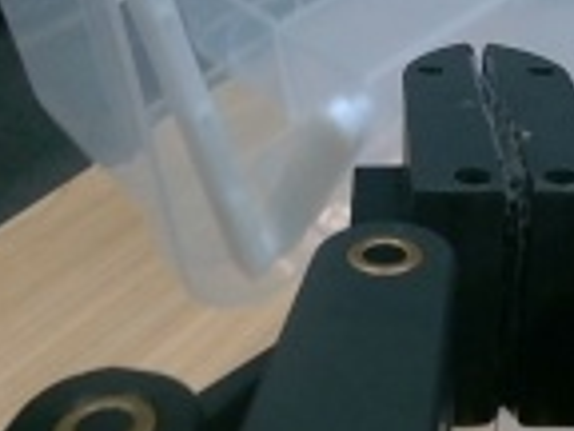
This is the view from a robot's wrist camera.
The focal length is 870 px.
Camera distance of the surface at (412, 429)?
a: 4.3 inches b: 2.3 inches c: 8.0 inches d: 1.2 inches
b
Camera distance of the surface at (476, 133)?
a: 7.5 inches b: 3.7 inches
b
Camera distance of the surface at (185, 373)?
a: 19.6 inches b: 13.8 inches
b
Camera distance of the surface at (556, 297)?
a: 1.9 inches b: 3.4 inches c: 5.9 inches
b
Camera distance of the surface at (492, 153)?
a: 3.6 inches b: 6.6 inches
a
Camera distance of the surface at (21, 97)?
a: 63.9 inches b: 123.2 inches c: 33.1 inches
a
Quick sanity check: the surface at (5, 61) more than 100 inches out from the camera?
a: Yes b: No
b
